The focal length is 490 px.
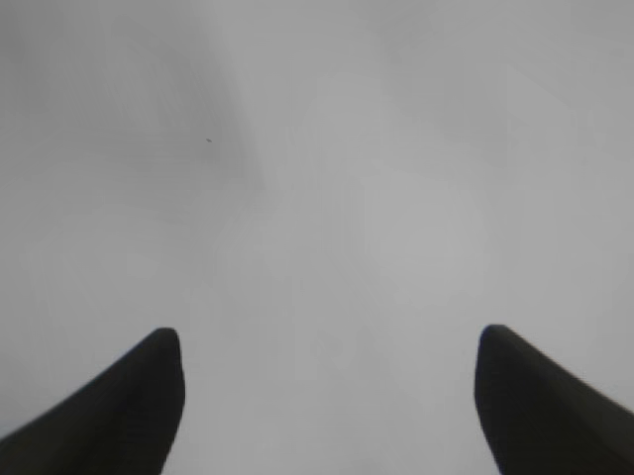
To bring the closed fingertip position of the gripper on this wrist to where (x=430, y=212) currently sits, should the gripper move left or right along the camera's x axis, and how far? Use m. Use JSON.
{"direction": "right", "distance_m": 0.051}

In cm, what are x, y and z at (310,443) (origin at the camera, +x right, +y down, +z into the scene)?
(-0.4, 13.6, 29.9)

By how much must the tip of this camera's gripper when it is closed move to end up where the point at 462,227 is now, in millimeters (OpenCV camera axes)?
(66, -33, 112)

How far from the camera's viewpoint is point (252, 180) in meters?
0.25

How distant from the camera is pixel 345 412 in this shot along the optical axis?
0.936ft

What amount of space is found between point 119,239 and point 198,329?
0.07 m

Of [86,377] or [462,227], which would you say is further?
[86,377]

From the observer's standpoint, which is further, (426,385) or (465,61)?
(426,385)

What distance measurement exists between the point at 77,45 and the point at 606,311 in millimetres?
285

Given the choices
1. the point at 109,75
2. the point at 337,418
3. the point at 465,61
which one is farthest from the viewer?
the point at 337,418

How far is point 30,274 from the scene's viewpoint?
0.30 meters

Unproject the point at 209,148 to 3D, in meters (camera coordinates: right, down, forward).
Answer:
(-0.054, -0.037, 0.246)

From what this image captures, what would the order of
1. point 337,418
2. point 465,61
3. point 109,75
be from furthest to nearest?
point 337,418 > point 109,75 > point 465,61

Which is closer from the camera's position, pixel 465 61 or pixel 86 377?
pixel 465 61

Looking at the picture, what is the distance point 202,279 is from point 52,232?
9.4 cm

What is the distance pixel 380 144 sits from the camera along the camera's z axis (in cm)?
22.6

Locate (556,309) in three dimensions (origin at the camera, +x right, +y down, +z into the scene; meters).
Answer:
(0.114, 0.042, 0.235)

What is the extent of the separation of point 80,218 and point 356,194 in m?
0.16

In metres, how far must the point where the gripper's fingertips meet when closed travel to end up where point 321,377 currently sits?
0.17

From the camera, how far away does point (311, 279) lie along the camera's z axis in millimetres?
260

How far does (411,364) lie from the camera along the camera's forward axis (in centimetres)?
26.4

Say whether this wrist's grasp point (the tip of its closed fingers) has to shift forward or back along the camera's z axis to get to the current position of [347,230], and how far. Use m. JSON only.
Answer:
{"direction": "forward", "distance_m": 0.125}

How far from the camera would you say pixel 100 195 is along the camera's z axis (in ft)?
0.89

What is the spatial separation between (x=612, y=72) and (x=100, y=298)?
0.29 m

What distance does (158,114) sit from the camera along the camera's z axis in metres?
0.25

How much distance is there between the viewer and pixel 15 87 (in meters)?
0.26

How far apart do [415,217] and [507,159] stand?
4.8 cm
